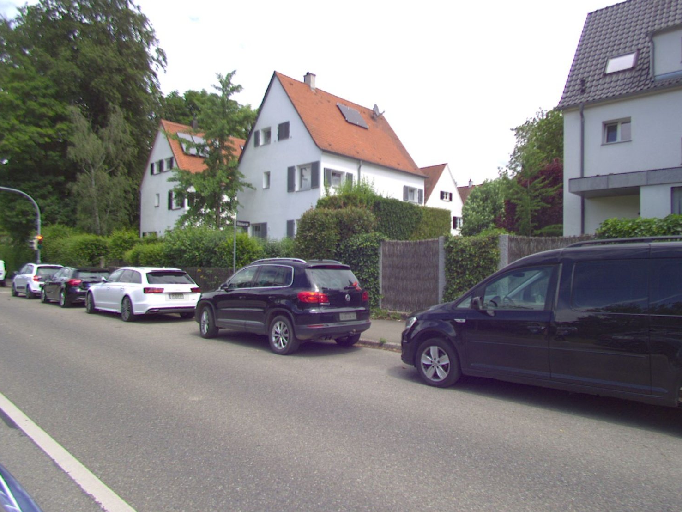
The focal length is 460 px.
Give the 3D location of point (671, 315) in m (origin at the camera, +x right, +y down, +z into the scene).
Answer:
(3.06, 0.54, 4.13)

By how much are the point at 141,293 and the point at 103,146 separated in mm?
26925

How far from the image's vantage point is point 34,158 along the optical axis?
34.3 meters

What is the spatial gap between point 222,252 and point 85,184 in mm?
21561

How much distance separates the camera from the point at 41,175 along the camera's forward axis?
128ft

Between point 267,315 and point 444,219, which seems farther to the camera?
point 444,219

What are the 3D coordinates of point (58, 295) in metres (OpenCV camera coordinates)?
(-9.95, 1.37, 16.85)

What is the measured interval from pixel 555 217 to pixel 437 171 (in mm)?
27016

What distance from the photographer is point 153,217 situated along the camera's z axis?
36.5 meters

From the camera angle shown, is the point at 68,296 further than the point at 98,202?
No

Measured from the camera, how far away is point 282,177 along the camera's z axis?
1002 inches

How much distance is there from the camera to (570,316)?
481cm

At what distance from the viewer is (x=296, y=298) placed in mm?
7875

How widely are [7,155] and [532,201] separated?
1505 inches

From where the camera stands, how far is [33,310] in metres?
16.1

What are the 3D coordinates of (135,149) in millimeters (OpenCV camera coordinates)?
(-17714, -9047, 40835)

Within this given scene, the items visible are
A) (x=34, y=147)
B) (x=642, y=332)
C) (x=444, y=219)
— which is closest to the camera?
(x=642, y=332)

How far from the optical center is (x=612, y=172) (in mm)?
15240

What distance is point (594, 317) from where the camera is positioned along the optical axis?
4659 mm

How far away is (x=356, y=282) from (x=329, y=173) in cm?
1595

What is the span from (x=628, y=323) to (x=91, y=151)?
118 ft

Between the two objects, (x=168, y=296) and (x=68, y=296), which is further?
(x=68, y=296)

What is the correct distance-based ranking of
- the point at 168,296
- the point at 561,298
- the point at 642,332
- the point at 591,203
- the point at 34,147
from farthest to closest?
the point at 34,147
the point at 591,203
the point at 168,296
the point at 561,298
the point at 642,332
